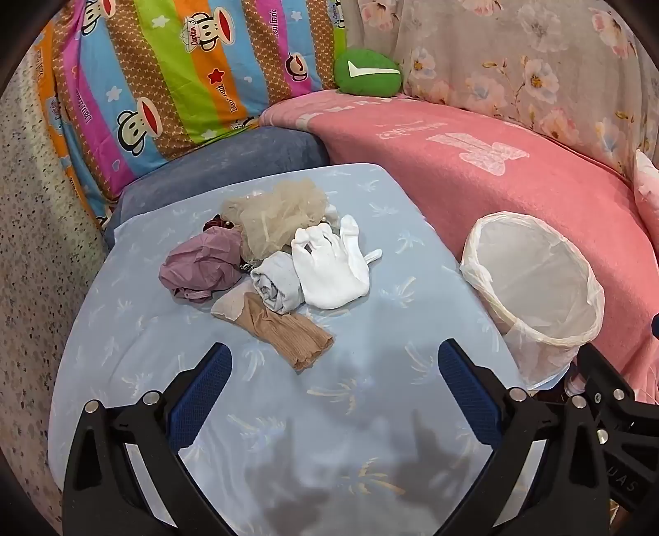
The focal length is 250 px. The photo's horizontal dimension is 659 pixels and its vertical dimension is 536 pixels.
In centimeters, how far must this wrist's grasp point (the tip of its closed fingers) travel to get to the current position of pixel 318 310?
14.5

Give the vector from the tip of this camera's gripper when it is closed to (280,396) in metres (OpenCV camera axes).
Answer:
(-0.050, 0.081, 0.078)

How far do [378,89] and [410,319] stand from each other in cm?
122.4

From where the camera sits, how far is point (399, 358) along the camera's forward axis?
0.746ft

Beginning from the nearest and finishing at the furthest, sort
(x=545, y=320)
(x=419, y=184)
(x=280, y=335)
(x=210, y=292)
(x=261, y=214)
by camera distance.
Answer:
(x=280, y=335) < (x=261, y=214) < (x=210, y=292) < (x=545, y=320) < (x=419, y=184)

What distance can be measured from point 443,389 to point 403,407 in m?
0.042

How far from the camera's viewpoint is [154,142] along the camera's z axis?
696mm

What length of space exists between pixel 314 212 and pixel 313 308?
12.3cm

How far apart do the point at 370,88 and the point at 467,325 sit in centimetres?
123.4

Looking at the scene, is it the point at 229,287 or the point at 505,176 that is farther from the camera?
the point at 505,176

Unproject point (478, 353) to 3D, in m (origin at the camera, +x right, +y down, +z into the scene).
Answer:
(0.145, 0.084, 0.217)

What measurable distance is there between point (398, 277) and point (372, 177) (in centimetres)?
27.6

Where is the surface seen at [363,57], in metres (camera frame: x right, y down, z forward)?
(0.141, -1.082, 0.954)

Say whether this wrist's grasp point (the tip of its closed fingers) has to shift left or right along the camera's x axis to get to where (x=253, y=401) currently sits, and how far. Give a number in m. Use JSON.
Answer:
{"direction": "left", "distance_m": 0.076}

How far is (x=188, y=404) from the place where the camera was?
0.218 feet

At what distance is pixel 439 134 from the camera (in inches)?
22.20

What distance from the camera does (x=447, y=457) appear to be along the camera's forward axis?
15.3 centimetres

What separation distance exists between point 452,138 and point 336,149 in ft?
1.142

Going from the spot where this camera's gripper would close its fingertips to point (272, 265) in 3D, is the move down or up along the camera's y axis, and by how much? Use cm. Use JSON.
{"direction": "up", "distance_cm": 3.9}

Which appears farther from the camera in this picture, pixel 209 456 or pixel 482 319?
pixel 482 319

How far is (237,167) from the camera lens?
0.682 metres

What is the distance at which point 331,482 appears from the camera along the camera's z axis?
0.151 m

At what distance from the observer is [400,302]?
0.272 metres

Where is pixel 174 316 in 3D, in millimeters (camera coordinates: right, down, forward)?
(-211, 61, 280)

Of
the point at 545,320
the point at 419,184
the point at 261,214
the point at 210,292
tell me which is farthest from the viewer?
the point at 419,184

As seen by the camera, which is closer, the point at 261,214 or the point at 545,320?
the point at 261,214

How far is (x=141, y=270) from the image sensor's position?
1.166ft
